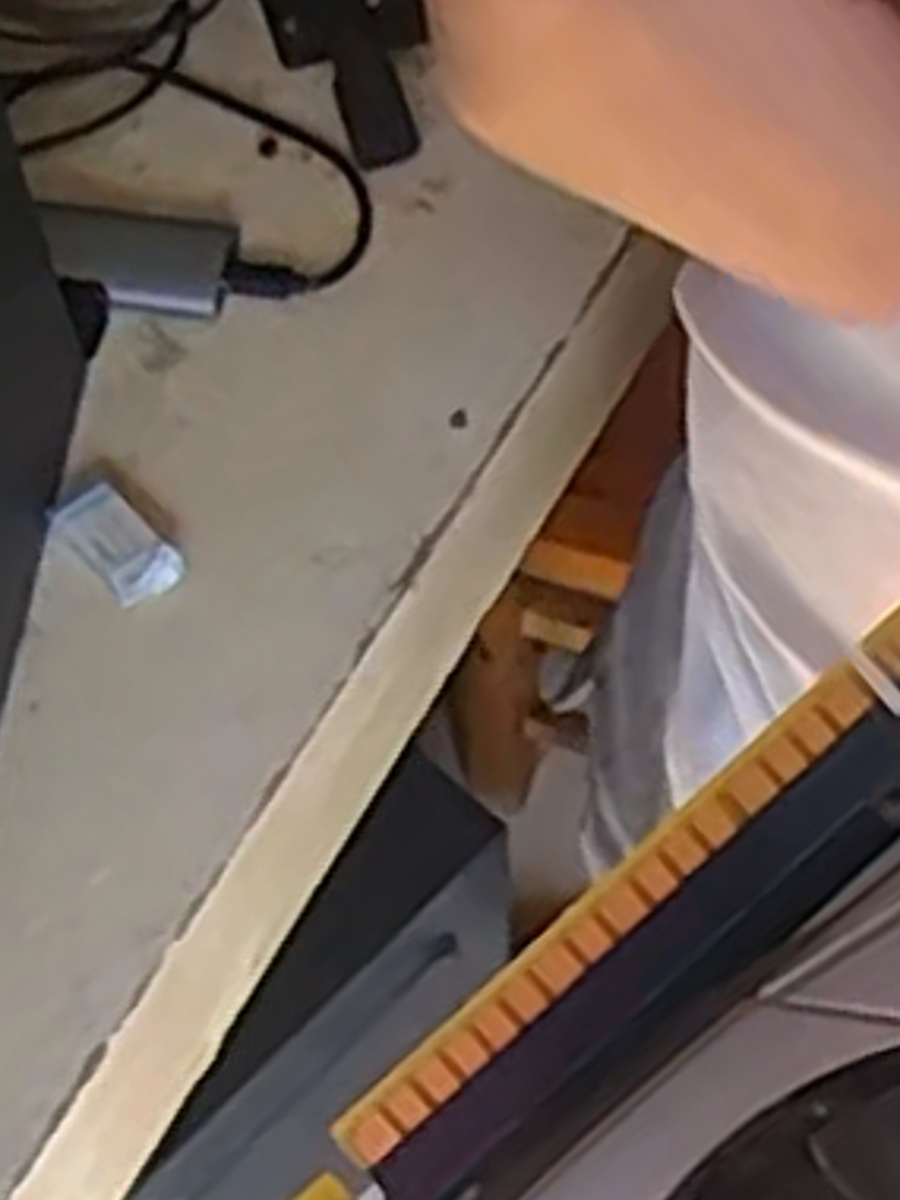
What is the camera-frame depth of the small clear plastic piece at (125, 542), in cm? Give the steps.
Edges: (69, 494), (168, 594)
Physical size across the line of sight: about 4.3 cm
Apparent size = sqrt((168 - 69)^2 + (594 - 494)^2) = 141 px
Focal length: about 1910 px
Depth = focal length * physical size / apparent size = 1910 * 4.3 / 141 = 58.2 cm
